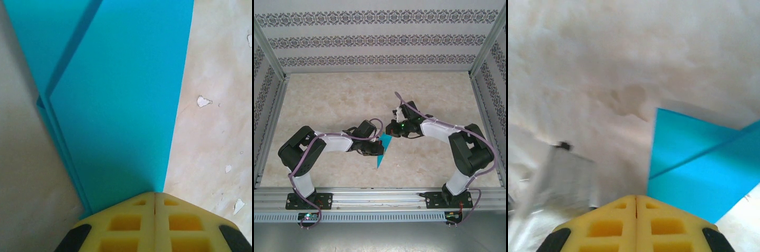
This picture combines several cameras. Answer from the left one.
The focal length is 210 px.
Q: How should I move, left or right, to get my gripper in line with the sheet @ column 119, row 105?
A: left
